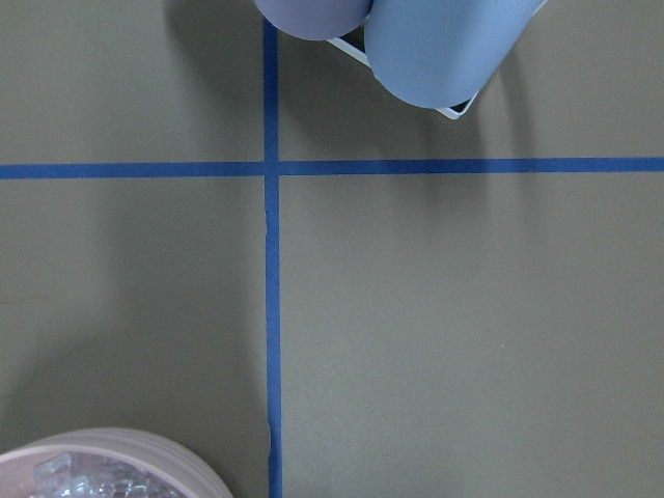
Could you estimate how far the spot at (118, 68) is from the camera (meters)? 0.335 m
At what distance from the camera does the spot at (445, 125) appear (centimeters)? 33.6 cm
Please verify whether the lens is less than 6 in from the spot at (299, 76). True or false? false
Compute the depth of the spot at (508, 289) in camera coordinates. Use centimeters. 34.2 cm
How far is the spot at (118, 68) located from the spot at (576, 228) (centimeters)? 34.1 cm
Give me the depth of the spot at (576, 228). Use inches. 13.4 in
